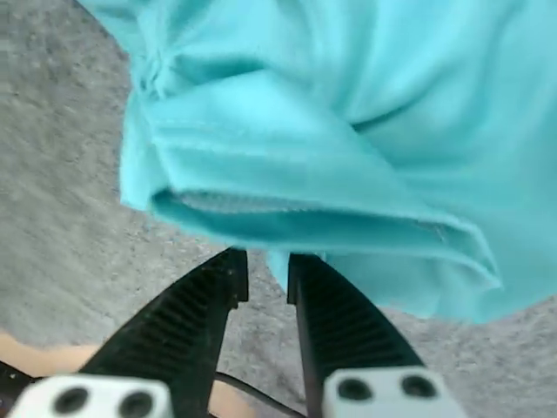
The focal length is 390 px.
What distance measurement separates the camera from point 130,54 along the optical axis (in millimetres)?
117

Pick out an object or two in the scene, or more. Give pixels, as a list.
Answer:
- teal shirt (348, 148)

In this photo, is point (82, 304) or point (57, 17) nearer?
point (57, 17)

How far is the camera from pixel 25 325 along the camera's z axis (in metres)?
0.19

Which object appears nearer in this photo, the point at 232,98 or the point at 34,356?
the point at 232,98

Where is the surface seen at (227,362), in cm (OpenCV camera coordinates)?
(-2.2, 7.8, 19.5)

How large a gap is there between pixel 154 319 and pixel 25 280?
11.2cm

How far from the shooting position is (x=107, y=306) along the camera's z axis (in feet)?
0.59

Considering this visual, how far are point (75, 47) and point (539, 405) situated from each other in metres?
0.26

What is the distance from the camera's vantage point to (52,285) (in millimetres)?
175

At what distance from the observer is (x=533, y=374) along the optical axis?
0.19 meters

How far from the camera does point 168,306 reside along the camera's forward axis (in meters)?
0.10

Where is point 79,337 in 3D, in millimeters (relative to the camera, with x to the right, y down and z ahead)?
(-93, 65, 192)

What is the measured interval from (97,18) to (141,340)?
91 millimetres

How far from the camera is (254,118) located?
0.326 ft

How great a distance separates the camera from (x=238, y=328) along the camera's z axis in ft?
0.60

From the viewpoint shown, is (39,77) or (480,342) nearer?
(39,77)

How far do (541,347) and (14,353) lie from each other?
0.840 feet
